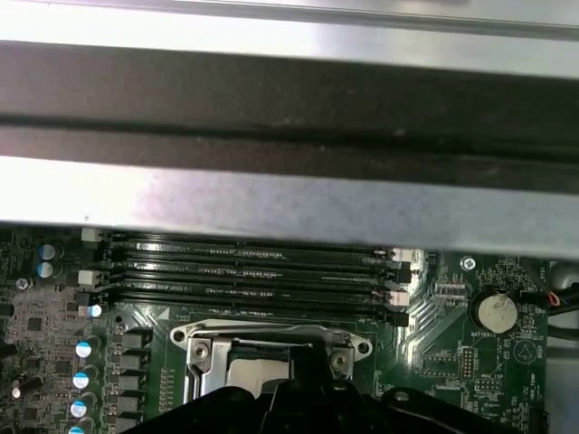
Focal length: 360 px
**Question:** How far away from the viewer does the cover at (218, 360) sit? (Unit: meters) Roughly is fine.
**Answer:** 0.18m

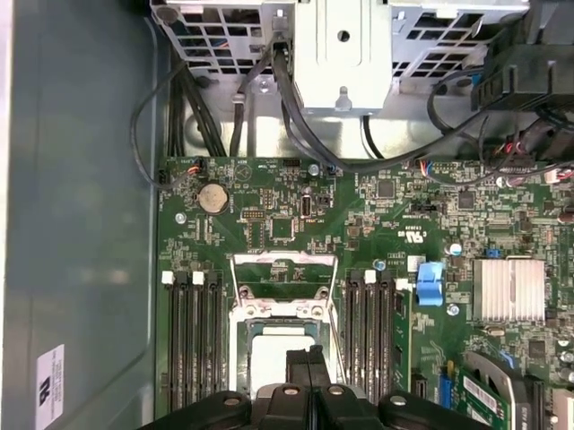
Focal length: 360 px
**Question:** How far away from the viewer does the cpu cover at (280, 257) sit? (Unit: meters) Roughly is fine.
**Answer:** 0.25m

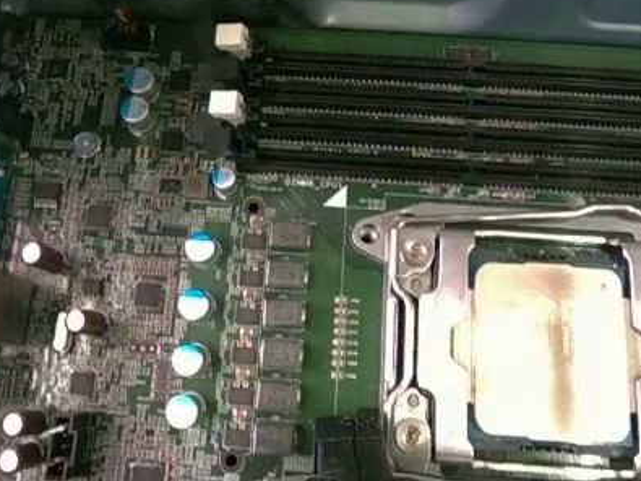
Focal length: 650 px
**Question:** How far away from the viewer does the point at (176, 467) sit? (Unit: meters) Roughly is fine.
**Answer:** 0.17m

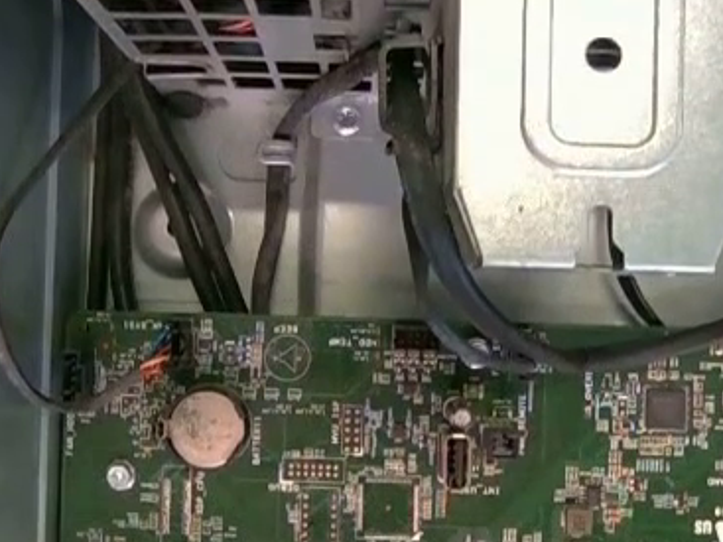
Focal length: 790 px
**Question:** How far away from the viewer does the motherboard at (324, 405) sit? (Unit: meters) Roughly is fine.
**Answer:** 0.21m

